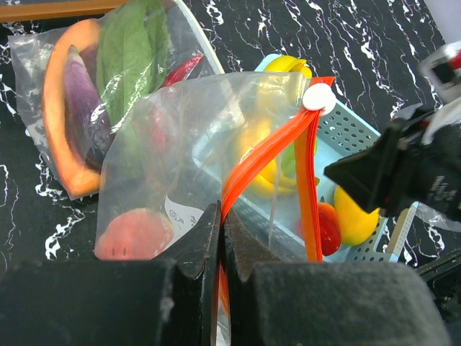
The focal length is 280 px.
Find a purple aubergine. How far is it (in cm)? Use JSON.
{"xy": [88, 136], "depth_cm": 32.4}
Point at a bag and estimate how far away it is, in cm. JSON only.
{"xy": [82, 73], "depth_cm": 34.1}
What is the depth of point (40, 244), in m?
0.337
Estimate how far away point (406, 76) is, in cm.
58.1
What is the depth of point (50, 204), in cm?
35.0
